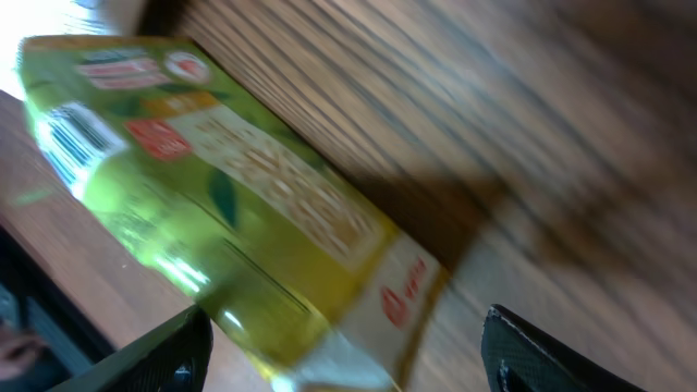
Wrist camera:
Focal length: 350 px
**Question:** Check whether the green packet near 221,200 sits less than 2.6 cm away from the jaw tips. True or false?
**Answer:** False.

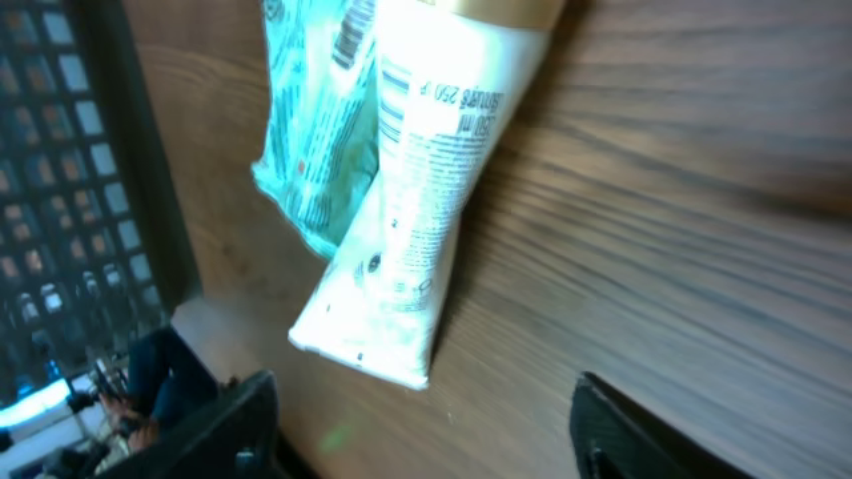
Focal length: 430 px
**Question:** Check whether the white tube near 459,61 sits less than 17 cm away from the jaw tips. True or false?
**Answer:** True.

